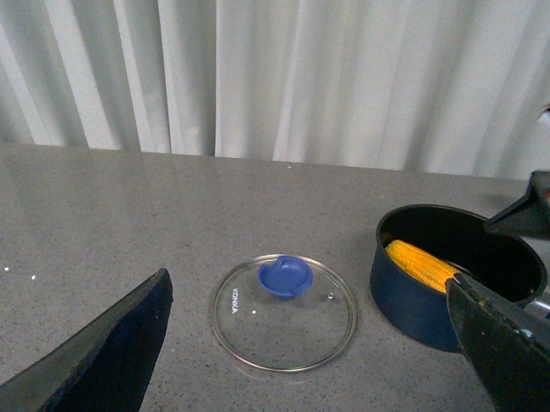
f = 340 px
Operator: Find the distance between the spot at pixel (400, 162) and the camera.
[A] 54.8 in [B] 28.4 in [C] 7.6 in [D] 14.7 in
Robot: [B] 28.4 in
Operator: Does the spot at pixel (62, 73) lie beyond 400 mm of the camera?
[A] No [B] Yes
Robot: [B] Yes
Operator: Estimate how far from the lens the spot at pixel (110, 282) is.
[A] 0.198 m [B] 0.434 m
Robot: [B] 0.434 m
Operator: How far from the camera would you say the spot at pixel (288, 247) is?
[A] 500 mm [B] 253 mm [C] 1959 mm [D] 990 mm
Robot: [A] 500 mm
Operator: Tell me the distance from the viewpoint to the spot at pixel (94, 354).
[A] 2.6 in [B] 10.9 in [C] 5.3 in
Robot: [A] 2.6 in
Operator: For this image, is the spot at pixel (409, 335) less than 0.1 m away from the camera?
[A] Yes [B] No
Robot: [B] No
